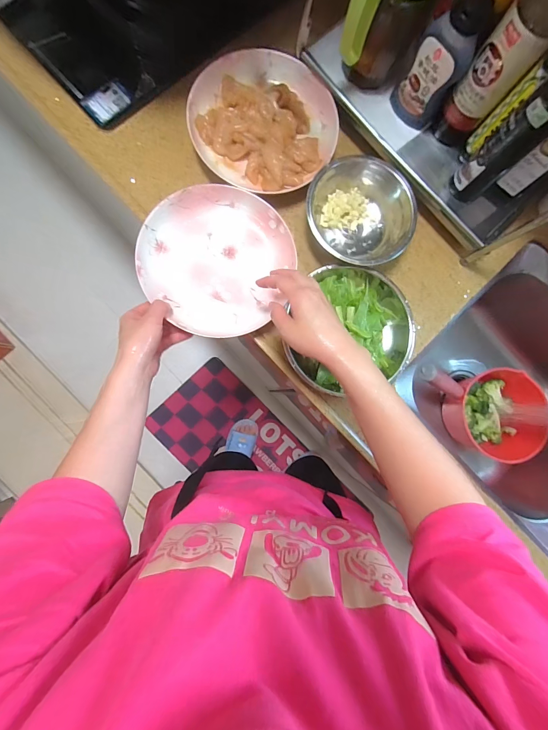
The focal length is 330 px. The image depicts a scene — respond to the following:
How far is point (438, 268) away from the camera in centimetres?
51.9

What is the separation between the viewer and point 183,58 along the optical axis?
55.5cm

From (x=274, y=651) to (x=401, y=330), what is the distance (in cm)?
42.9

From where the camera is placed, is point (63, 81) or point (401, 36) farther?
point (63, 81)

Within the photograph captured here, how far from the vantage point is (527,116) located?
36.0cm

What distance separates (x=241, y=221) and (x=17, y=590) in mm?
452

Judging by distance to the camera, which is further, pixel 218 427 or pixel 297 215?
pixel 218 427

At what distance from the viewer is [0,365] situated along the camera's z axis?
3.673ft

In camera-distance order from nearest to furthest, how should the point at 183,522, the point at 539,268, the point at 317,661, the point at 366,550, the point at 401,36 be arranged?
the point at 317,661
the point at 366,550
the point at 183,522
the point at 401,36
the point at 539,268

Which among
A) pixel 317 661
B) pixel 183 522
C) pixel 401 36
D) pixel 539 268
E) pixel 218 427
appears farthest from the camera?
pixel 218 427

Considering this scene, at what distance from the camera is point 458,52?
0.39 m

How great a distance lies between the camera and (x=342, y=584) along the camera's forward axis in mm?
230

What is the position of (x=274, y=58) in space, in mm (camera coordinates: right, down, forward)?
(1, -442, 479)

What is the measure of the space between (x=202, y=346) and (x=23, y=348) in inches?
23.78

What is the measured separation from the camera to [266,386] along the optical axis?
122.4 centimetres

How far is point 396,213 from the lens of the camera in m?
0.47

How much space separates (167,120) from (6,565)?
557mm

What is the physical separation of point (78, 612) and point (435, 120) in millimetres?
674

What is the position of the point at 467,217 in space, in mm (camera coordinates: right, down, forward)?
(312, -237, 536)

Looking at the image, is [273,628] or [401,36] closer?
[273,628]

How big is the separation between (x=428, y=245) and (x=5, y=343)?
4.099 feet

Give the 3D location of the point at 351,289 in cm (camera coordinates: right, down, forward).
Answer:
(10.6, -10.3, 45.4)

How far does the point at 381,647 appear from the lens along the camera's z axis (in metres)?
0.18
